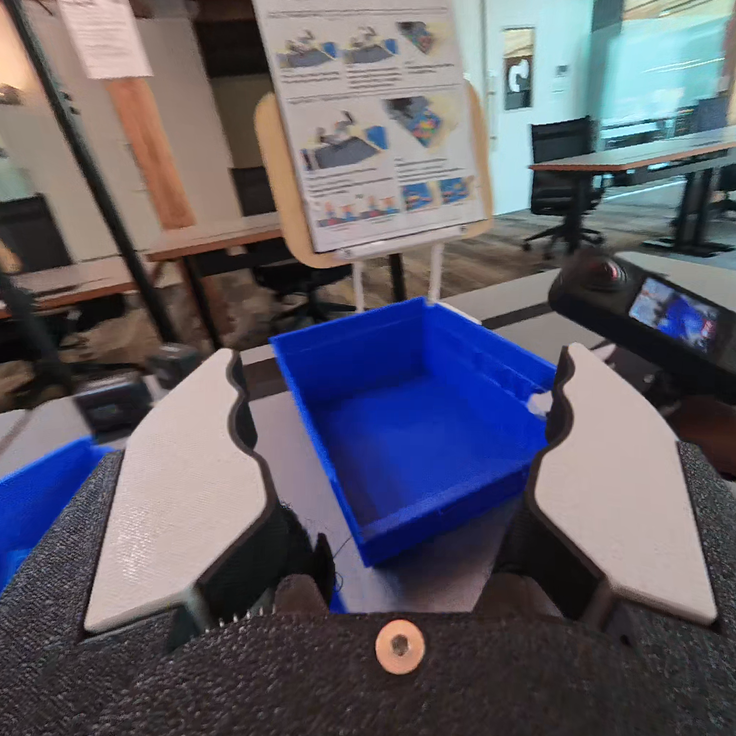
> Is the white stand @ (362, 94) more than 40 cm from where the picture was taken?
yes
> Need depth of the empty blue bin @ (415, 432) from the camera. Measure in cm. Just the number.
45.2
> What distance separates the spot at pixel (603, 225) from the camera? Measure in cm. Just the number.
392.7
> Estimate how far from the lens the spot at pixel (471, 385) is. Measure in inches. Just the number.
18.5
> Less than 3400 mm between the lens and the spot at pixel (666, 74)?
no
